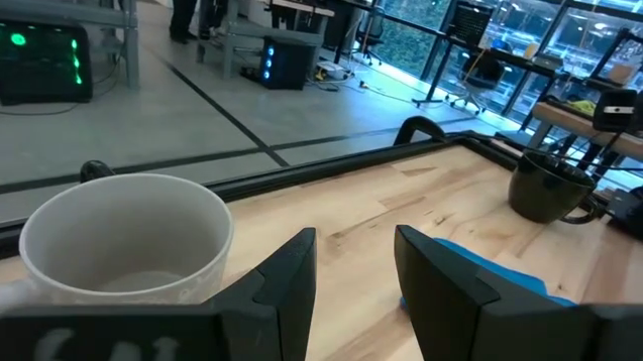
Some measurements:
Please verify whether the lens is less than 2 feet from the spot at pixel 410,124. no
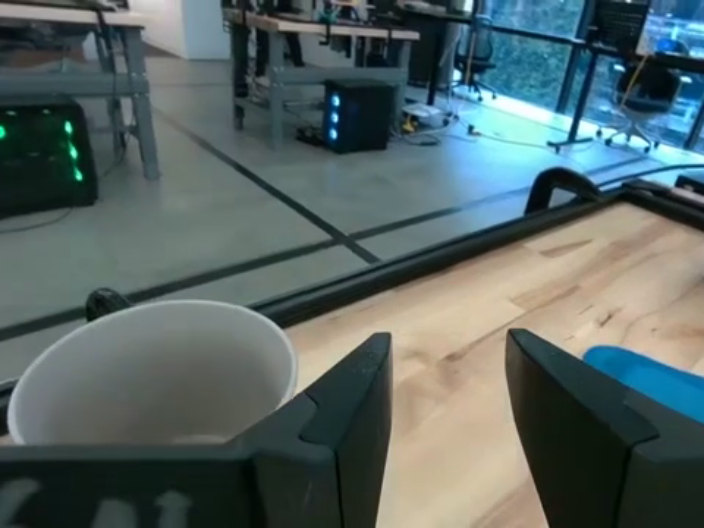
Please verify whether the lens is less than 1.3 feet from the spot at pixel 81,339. yes
